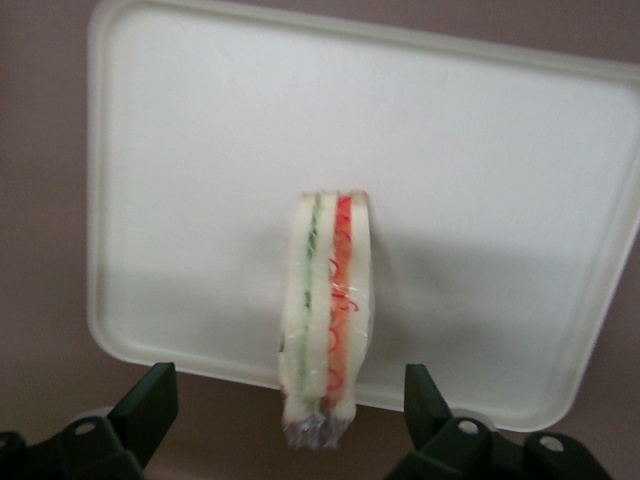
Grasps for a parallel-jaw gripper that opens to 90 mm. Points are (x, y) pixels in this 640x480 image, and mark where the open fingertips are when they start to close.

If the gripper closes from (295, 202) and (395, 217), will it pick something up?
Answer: No

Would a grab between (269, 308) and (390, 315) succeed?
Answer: Yes

